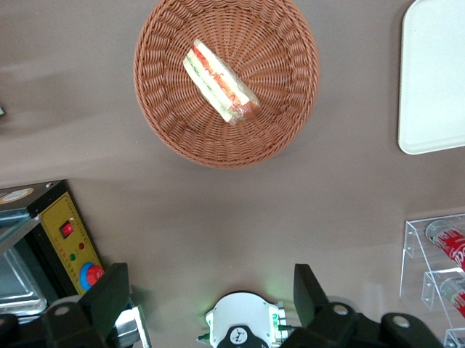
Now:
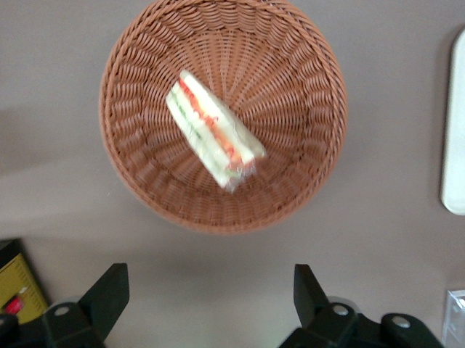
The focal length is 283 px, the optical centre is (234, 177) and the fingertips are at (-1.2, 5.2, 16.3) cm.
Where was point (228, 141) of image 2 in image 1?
[230, 89]
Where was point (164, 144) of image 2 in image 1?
[181, 99]
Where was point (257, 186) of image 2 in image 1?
[253, 132]
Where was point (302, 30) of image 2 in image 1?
[284, 8]
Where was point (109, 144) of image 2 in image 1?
[140, 97]
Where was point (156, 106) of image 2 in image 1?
[175, 69]
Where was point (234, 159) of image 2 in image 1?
[235, 102]
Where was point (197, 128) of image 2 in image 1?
[208, 82]
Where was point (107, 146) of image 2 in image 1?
[139, 98]
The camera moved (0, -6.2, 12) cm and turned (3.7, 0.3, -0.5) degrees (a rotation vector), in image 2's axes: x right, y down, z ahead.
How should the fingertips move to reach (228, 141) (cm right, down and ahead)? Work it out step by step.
In image 1: (230, 89)
Lens distortion: small
Corrected for the turn = (230, 89) rotated by (-3.7, -0.3, 0.5) degrees = (229, 109)
Disparity in y = 109 - 141 = -32 px
Pixels from centre = 109 - 177 = -68 px
Depth = (focal length · move down - pixels from centre · move ahead) / disparity = (283 · (-6.2) - (-68) · 12) / (-32) = (-1754.6 - (-816)) / (-32) = -938.6 / (-32) = 29.3 cm
Right of the camera = (x - centre x) · depth / focal length = (228 - 234) · 29.3 / 283 = -0.6 cm
Down from the camera = (y - centre y) · depth / focal length = (141 - 177) · 29.3 / 283 = -3.7 cm
Offset = (right, down, depth) - fingertips = (-0.6, -3.7, 29.3) - (-1.2, 5.2, 16.3) = (0.6, -8.9, 13.0) cm
Between the fingers? no
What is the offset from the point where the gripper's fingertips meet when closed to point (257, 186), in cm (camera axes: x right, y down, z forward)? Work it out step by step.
In image 1: (253, 132)
Lens distortion: small
Corrected for the turn = (253, 132) rotated by (-3.7, -0.3, 0.5) degrees = (252, 151)
Disparity in y = 151 - 186 = -35 px
Pixels from centre = 151 - 177 = -26 px
Depth = (focal length · move down - pixels from centre · move ahead) / disparity = (283 · (-6.2) - (-26) · 12) / (-35) = (-1754.6 - (-312)) / (-35) = -1442.6 / (-35) = 41.2 cm
Right of the camera = (x - centre x) · depth / focal length = (257 - 234) · 41.2 / 283 = 3.3 cm
Down from the camera = (y - centre y) · depth / focal length = (186 - 177) · 41.2 / 283 = 1.3 cm
Offset = (right, down, depth) - fingertips = (3.3, 1.3, 41.2) - (-1.2, 5.2, 16.3) = (4.5, -3.9, 24.9) cm
Between the fingers? no
